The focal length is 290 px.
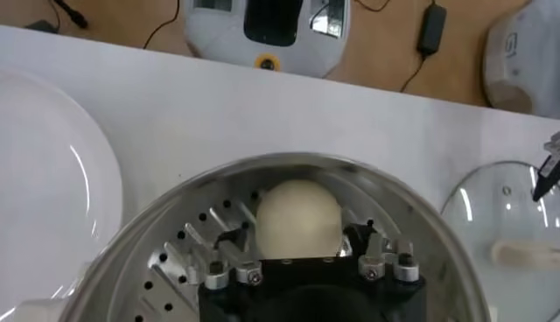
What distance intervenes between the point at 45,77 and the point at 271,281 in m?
0.382

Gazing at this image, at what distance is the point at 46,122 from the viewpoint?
33.7 centimetres

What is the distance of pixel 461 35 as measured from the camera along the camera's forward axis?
1309 mm

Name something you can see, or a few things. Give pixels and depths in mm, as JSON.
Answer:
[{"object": "perforated tray", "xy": [176, 262], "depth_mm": 244}]

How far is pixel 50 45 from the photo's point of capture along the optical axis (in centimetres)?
34.5

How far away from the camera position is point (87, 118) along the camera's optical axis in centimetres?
33.5

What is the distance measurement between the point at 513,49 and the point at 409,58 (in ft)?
1.441

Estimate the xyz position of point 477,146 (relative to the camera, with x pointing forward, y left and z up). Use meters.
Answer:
(0.474, -0.323, 0.033)

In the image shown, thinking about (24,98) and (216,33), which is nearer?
(24,98)

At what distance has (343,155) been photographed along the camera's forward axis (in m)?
0.426

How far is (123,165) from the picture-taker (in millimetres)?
368

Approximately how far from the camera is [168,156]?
0.379 meters

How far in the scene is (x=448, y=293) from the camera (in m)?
0.239

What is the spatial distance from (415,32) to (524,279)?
44.13 inches

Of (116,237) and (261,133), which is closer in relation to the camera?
(116,237)

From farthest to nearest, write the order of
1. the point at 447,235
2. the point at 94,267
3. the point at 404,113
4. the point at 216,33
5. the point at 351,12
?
the point at 351,12 > the point at 216,33 > the point at 404,113 > the point at 447,235 > the point at 94,267

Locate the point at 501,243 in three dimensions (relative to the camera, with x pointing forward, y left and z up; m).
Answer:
(0.441, -0.339, -0.119)

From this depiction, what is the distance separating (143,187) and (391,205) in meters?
0.302
